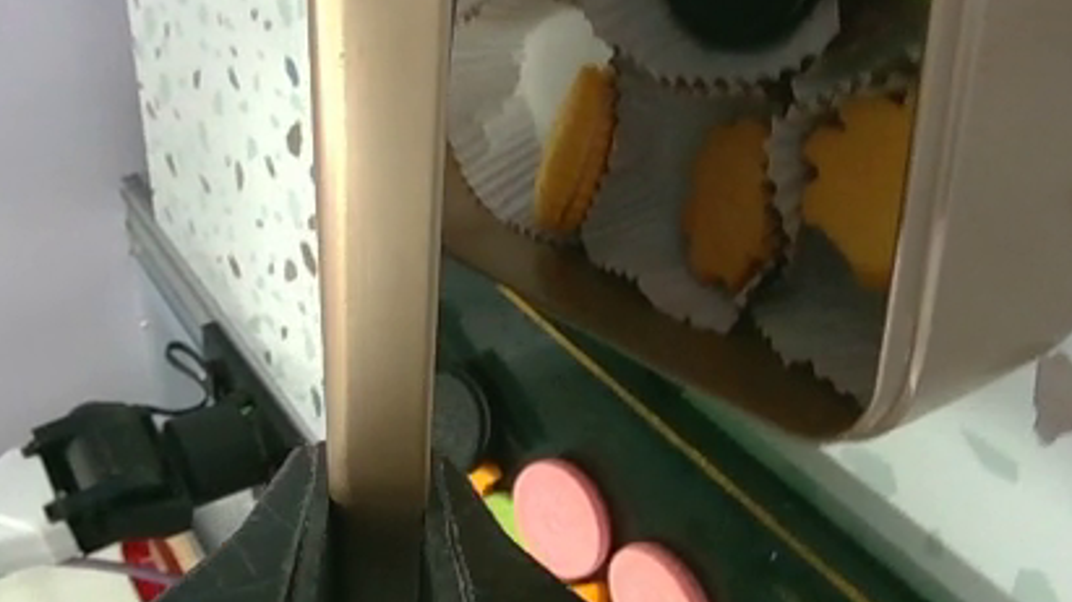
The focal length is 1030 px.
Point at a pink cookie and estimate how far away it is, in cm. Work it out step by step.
Position in the image: (562, 517)
Opposite edges: (534, 463), (590, 574)
Size in the image = sqrt((590 - 534)^2 + (574 - 463)^2) = 124 px
Actual size: about 4.5 cm
Distance from the camera = focal length * actual size / size in the image = 1030 * 4.5 / 124 = 37.4 cm
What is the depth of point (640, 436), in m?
0.337
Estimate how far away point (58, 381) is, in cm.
95.0
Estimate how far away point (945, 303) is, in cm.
16.7
